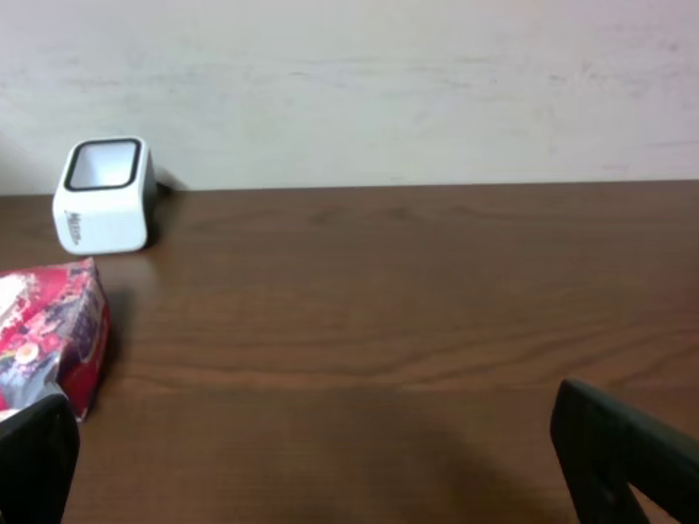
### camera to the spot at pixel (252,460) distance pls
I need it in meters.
Close to 0.269 m.

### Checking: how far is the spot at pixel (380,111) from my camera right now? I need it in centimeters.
The camera is 56.2 cm from the spot at pixel (380,111).

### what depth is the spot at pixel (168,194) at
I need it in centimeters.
58.5 cm.

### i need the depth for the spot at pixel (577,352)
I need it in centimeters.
I'd say 35.4 cm.

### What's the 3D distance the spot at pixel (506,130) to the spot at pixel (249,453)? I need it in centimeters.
Best guess: 48.0 cm.

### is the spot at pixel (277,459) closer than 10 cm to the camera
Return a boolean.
False

